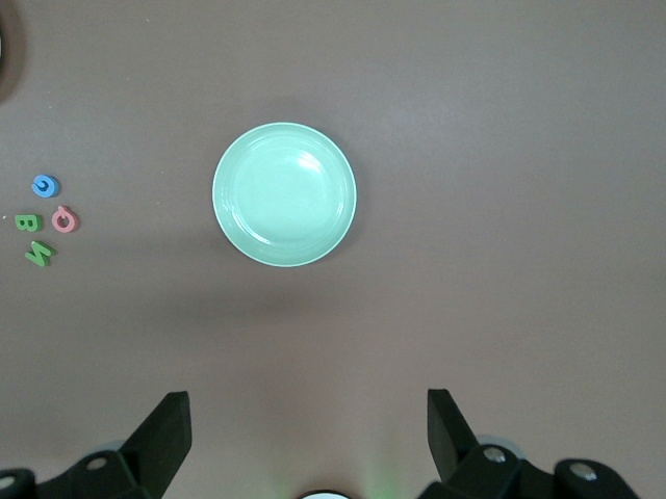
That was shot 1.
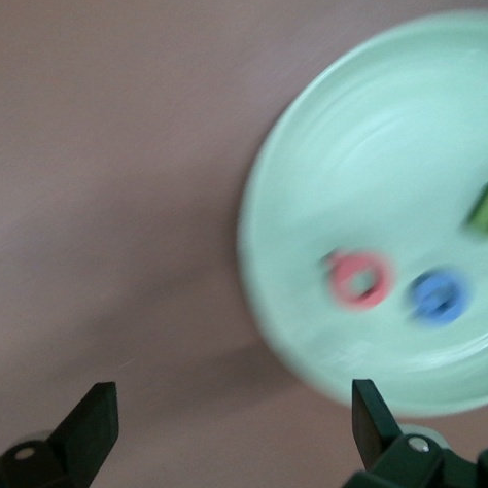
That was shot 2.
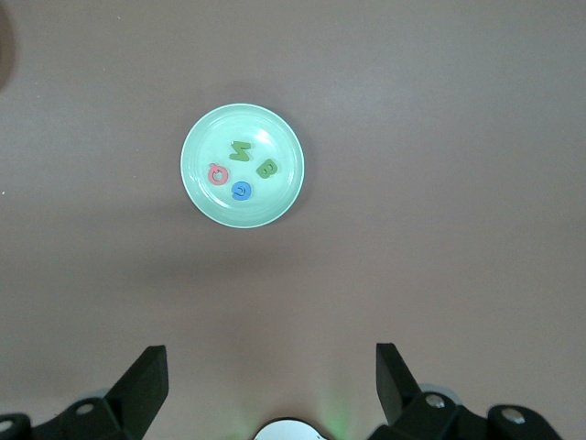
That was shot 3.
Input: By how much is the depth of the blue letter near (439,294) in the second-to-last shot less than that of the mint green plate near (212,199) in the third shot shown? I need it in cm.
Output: 37.1 centimeters.
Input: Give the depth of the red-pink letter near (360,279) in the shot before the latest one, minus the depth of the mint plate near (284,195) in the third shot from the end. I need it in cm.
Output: -35.7 centimeters.
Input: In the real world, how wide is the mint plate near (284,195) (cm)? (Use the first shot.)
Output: 19.9 centimeters.
